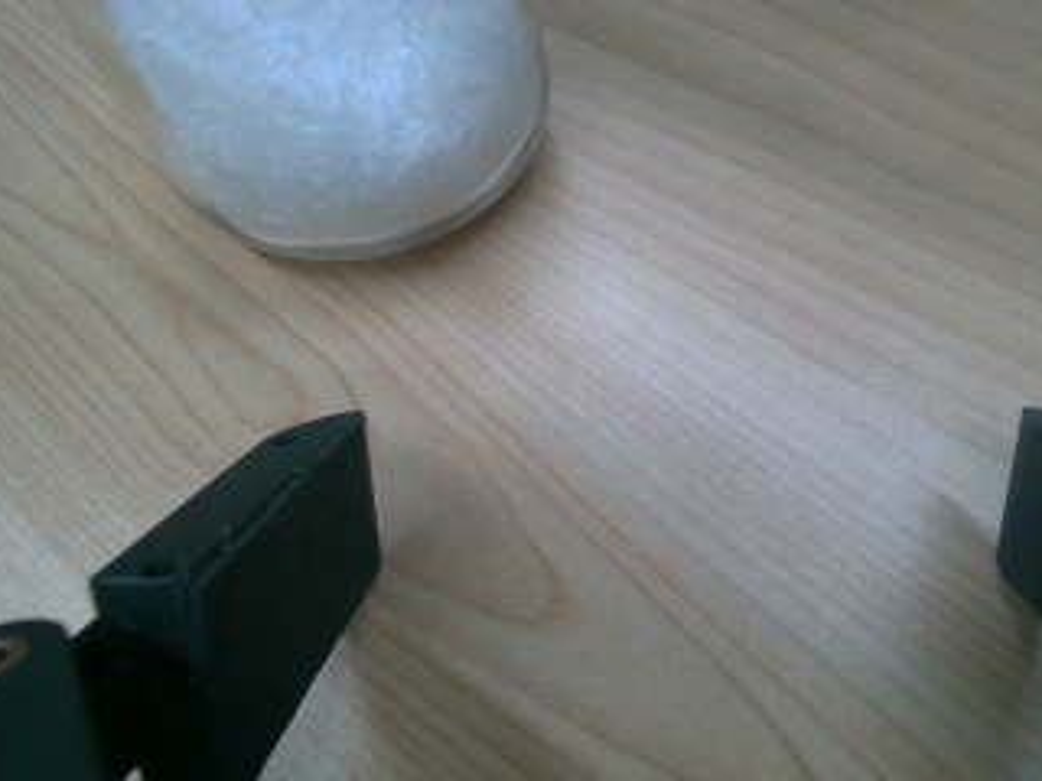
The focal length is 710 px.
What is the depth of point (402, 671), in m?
0.11
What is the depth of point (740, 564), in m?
0.12
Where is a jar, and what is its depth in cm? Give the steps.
Pixel: (333, 118)
Edges: (138, 130), (538, 130)
Apparent size = 538 − 138 = 400 px
Actual size ≈ 7.3 cm
Depth = focal length × actual size ÷ apparent size = 710 × 7.3 ÷ 400 = 13.0 cm
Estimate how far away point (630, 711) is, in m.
0.11
